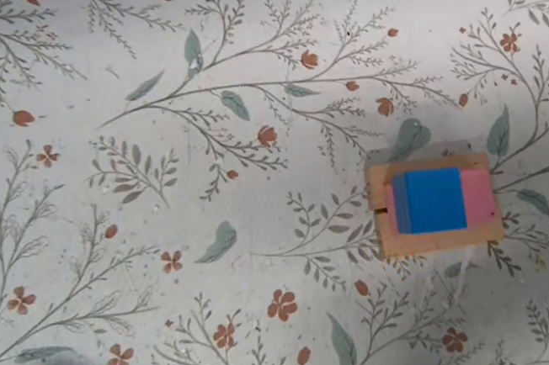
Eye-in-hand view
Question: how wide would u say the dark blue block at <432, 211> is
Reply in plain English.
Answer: Looks like 4 centimeters.

